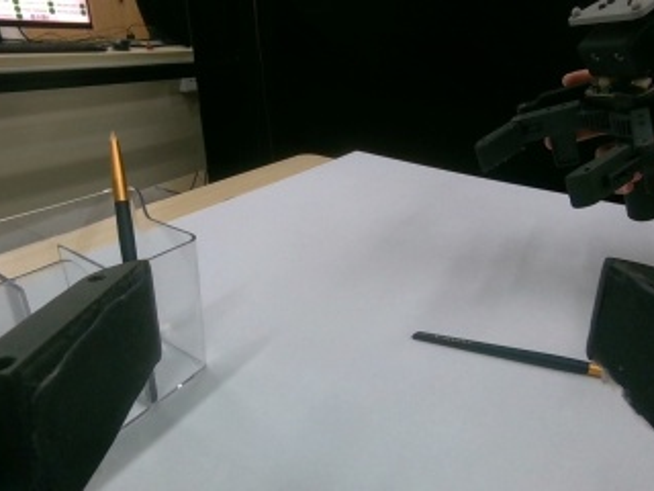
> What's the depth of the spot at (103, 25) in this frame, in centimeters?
193.4 centimeters
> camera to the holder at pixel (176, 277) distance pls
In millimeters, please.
222 millimeters
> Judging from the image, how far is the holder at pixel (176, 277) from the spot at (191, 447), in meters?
0.083 meters
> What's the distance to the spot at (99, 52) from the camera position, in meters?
1.505 meters
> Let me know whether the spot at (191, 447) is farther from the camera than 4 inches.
Yes
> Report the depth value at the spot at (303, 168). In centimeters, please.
69.6 centimeters
